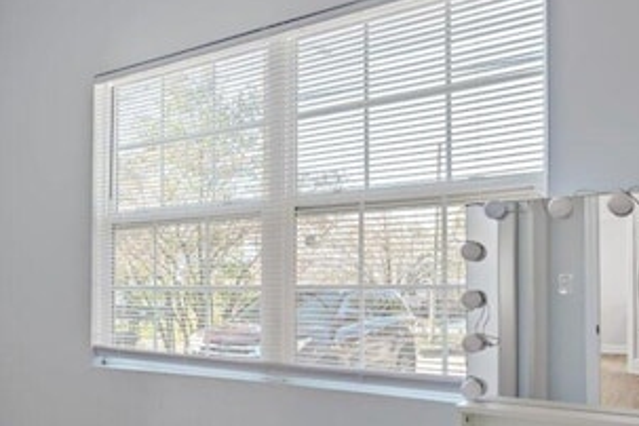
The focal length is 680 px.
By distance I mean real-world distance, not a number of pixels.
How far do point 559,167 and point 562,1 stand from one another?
466mm

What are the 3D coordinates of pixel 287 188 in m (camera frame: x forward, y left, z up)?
(2.48, 0.13, 0.08)

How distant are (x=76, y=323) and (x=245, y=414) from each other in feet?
3.39

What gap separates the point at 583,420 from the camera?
5.95 feet

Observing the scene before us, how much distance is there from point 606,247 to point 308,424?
1.08m

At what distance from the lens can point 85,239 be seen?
3.00m

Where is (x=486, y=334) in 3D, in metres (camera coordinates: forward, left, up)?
(2.00, -0.46, -0.35)

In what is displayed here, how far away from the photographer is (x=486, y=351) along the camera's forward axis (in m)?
1.99

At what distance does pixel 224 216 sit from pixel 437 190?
2.79ft

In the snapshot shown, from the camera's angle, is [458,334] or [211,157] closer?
[458,334]

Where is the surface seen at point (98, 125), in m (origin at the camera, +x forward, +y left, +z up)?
(3.01, 1.01, 0.40)

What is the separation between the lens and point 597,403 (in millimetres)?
1835

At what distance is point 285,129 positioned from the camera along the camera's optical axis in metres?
2.51

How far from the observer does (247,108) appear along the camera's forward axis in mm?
2620

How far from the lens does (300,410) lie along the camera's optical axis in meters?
2.34

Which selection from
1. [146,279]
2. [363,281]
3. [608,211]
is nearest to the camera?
[608,211]

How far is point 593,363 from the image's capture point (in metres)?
1.87

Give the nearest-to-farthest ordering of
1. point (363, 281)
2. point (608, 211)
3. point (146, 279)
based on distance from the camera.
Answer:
point (608, 211) < point (363, 281) < point (146, 279)

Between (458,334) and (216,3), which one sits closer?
(458,334)

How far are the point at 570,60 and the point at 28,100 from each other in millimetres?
2455

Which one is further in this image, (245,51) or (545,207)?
(245,51)

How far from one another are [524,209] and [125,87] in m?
1.82

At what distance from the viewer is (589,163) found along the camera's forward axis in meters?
2.01
